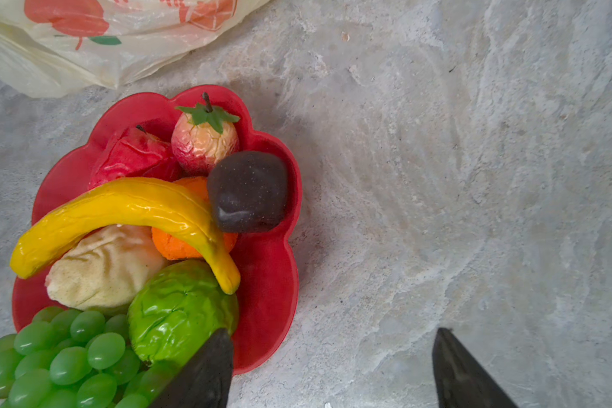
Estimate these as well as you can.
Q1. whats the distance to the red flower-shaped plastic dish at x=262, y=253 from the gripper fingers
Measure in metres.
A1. 0.168 m

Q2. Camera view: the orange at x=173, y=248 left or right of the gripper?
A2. Left

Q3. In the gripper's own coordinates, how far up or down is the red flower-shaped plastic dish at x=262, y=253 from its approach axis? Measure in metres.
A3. 0.081 m down

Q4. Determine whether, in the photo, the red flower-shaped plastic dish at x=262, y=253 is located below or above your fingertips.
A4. Above

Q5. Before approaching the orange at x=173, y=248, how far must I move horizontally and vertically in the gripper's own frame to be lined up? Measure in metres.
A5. 0.124 m left and 0.060 m down

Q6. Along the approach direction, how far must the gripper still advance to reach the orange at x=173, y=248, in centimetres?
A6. 11.4 cm

